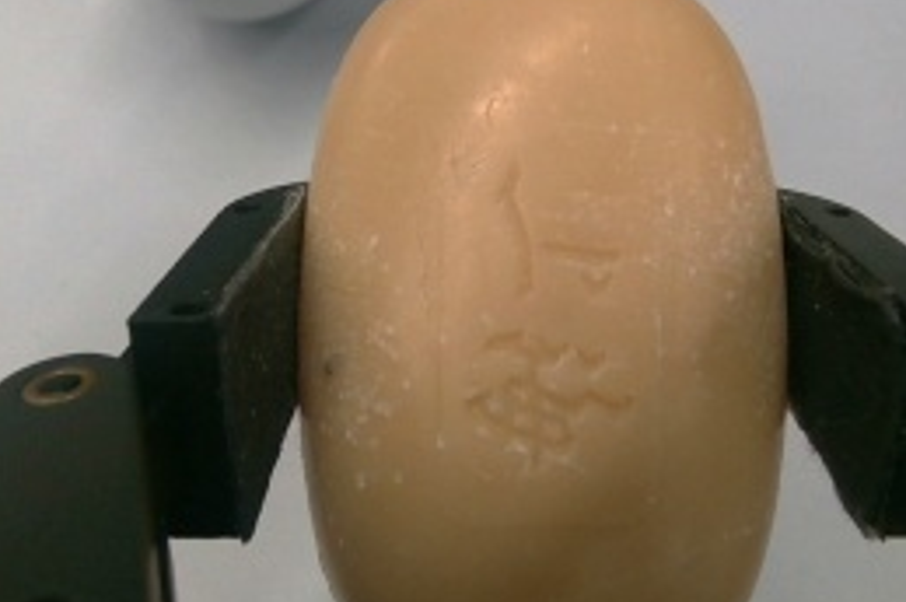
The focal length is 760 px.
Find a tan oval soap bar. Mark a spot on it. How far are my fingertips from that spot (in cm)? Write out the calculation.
Where the fingertips would meet: pixel (520, 226), depth ≈ 10.8 cm
Tan oval soap bar: pixel (543, 285), depth ≈ 8.0 cm
Ahead = object depth - fingertip depth = 8.0 - 10.8 = -2.8 cm
Right of the fingertips ≈ 0.1 cm
Down from the fingertips ≈ 0.7 cm
Total distance = √(ahead² + right² + down²) = √((-2.8)² + 0.1² + 0.7²) = 2.9 cm
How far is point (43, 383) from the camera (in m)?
0.073
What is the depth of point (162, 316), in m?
0.072
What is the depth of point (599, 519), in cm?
7.7
